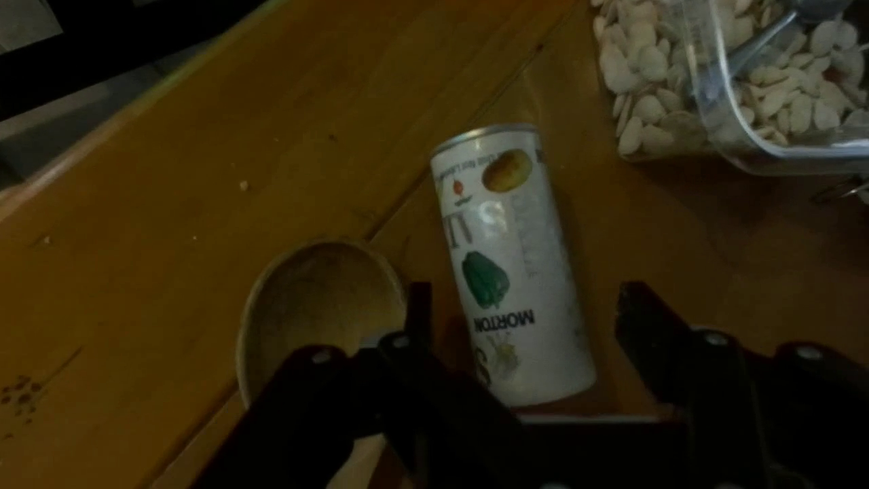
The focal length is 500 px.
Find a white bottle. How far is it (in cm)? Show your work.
Location: (516, 271)
Edge pixels: (479, 128), (543, 403)
Size in pixels = sqrt((543 - 479)**2 + (403 - 128)**2) = 282 px
Real size ~ 8.9 cm
Distance from the camera = focal length * real size / size in pixels = 500 * 8.9 / 282 = 15.8 cm
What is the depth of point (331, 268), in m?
0.16
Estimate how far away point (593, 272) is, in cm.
21.3
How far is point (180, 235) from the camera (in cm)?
15.2
